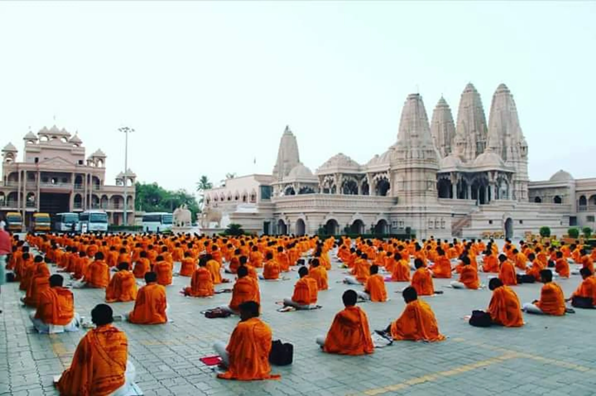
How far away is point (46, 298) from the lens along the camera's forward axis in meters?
9.48

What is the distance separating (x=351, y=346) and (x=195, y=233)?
3241 cm

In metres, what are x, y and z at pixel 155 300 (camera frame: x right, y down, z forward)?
(-2.79, 2.01, 10.55)

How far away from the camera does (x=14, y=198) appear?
210 ft

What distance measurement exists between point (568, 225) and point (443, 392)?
62585mm

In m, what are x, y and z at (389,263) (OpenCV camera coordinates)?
(3.46, 2.48, 20.34)

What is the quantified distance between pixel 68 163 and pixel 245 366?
215ft

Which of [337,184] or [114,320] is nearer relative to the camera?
[114,320]

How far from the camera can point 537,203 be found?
6297 cm

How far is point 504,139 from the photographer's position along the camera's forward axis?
65125 mm

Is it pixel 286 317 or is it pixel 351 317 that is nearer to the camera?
pixel 351 317

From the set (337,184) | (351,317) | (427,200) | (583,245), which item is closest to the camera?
(351,317)

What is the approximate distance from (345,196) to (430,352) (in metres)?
39.6

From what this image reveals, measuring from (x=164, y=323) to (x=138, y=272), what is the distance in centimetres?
780

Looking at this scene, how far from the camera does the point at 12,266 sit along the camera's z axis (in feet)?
63.7

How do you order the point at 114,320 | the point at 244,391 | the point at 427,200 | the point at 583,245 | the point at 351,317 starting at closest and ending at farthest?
the point at 244,391 < the point at 351,317 < the point at 114,320 < the point at 583,245 < the point at 427,200

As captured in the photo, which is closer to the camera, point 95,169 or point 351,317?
point 351,317

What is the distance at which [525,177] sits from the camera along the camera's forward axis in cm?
6512

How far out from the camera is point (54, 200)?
2643 inches

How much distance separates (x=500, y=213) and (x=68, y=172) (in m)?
50.3

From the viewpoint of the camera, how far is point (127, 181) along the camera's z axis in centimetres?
7712

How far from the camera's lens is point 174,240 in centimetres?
2753

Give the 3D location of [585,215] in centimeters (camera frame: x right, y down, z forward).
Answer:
(3383, 210, 6319)
